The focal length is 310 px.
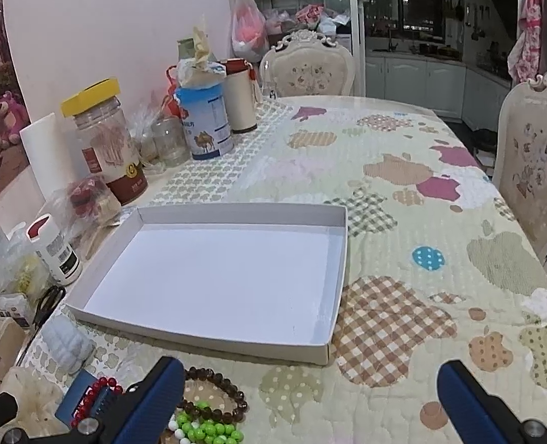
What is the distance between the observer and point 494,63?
7.306 ft

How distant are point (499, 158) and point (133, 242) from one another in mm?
1056

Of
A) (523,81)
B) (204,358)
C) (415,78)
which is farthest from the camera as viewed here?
(415,78)

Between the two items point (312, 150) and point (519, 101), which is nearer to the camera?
point (312, 150)

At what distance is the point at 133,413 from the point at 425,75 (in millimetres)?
3522

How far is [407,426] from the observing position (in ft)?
0.620

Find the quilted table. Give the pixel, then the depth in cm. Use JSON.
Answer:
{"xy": [386, 438], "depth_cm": 18.5}

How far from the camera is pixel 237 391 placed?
239 mm

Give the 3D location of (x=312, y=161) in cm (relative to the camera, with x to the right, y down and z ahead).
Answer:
(7.2, -11.6, 58.2)

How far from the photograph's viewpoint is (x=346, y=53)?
4.643ft

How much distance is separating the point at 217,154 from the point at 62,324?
18.88 inches

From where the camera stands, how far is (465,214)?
1.295ft

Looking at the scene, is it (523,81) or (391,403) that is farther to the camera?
(523,81)

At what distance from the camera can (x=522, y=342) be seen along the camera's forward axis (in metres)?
0.218

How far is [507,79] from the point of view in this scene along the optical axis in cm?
181.6

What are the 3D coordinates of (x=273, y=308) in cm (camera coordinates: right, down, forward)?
(0.0, 8.9, 31.0)

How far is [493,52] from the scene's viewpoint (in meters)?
2.356

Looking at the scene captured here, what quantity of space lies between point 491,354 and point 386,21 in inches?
153.67
